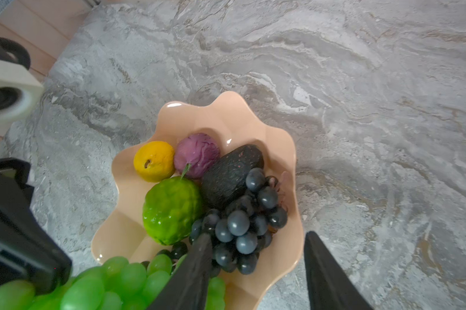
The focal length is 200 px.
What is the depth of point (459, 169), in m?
0.216
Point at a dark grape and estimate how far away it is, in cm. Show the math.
Pixel: (246, 220)
Edge pixels: (228, 228), (248, 218)
Apparent span = √((248 − 228)² + (228 − 218)²) = 22 px
Real span ≈ 1.8 cm
Depth = focal length × real span / apparent span = 200 × 1.8 / 22 = 16.4 cm
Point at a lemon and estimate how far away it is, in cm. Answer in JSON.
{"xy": [154, 161], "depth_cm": 23.2}
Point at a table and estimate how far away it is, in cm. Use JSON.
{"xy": [413, 113], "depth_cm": 24.9}
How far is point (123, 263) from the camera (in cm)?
14.0
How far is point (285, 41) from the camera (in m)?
0.347
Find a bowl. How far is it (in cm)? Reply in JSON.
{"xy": [231, 105], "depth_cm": 25.7}
